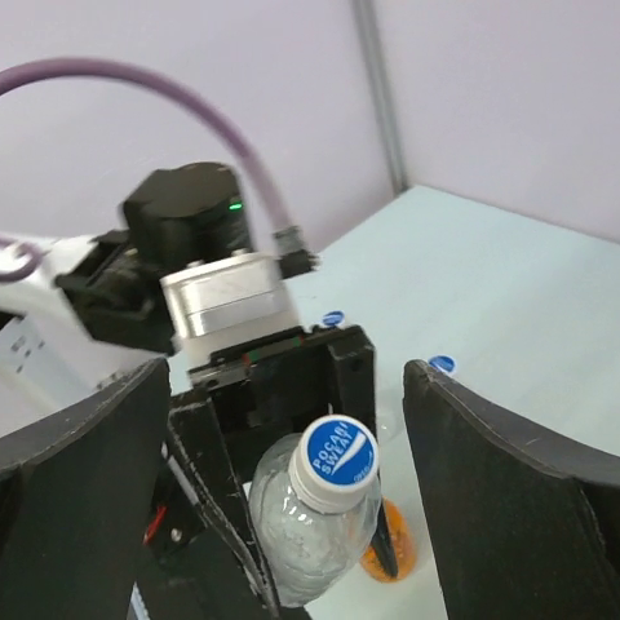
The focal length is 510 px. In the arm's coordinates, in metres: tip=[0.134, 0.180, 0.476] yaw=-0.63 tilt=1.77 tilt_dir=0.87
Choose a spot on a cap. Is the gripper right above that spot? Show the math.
Cap: pixel (336, 459)
Going straight down, the gripper lands at: (329, 459)
Gap right in the image ≈ 0.002 m
Gap up in the image ≈ -0.001 m
Image right, in the arm's axes = (cos(yaw), sin(yaw)) = (cos(-0.63), sin(-0.63)) = (0.808, -0.589)
Image up, in the arm's axes = (-sin(yaw), cos(yaw)) = (0.589, 0.808)
Move = gap right · image right + gap up · image up = 0.002 · (0.808, -0.589) + (-0.001) · (0.589, 0.808) = (0.001, -0.002) m
Target = tip + move = (0.134, 0.180) + (0.001, -0.002) = (0.135, 0.178) m
Length of the move = √(0.001² + (-0.002)²) = 0.002 m
Lined up (within 0.02 m)? 0.002 < 0.02, so yes
